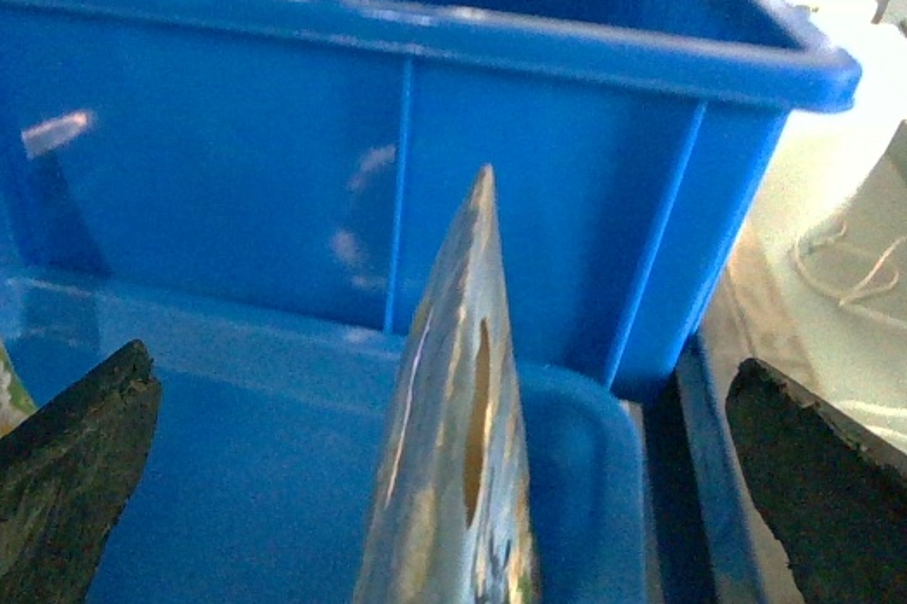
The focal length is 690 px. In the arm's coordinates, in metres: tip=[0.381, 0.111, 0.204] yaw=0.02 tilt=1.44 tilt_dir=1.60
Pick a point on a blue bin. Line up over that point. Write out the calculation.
Blue bin: pixel (314, 47)
Spot straight below the gripper: (445, 414)
Error right in the image ≈ -0.038 m
Error up in the image ≈ 0.161 m
Image right, in the arm's axes = (cos(yaw), sin(yaw)) = (cos(0.02), sin(0.02)) = (1.000, 0.020)
Image up, in the arm's axes = (-sin(yaw), cos(yaw)) = (-0.020, 1.000)
Move = error right * image right + error up * image up = -0.038 * (1.000, 0.020) + 0.161 * (-0.020, 1.000) = (-0.041, 0.160) m
Goal = tip + move = (0.381, 0.111) + (-0.041, 0.160) = (0.340, 0.271) m
Distance to move = sqrt((-0.041)^2 + 0.160^2) = 0.165 m
Lined up before the move (within 0.02 m)? 0.165 >= 0.02, so no
